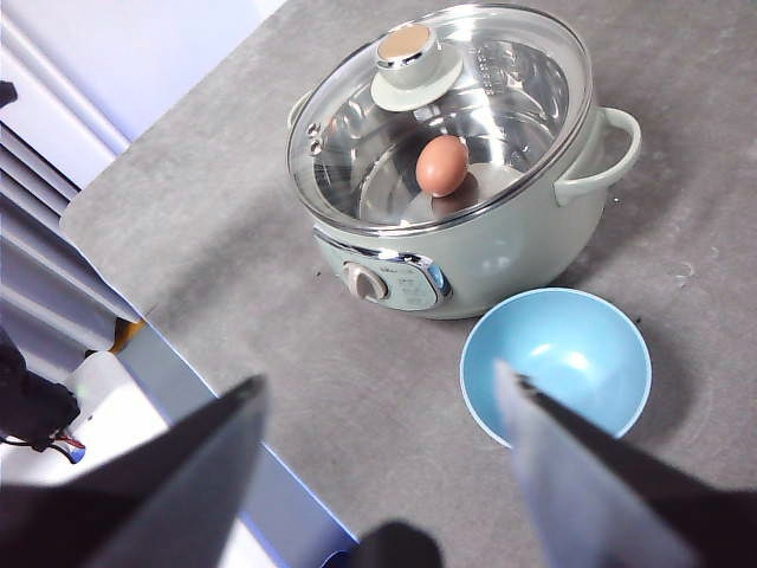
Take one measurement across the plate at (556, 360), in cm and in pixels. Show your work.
Real size ≈ 12.5 cm
Edges: (459, 373), (650, 356)
Size in the image = √((650 − 459)² + (373 − 356)²) = 192 px
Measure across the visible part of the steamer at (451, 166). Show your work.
Real size ≈ 22.8 cm
Edges: (320, 247), (592, 81)
Size in the image = √((592 − 320)² + (247 − 81)²) = 319 px
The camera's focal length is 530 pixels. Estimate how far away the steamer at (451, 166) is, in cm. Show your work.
Depth = focal length × real size ÷ size in the image = 530 × 22.8 ÷ 319 = 37.9 cm
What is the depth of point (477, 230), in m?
0.350
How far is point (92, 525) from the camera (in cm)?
6.3
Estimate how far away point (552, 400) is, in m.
0.112
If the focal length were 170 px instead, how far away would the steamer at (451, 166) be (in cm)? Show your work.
Depth = focal length × real size ÷ size in the image = 170 × 22.8 ÷ 319 = 12.2 cm
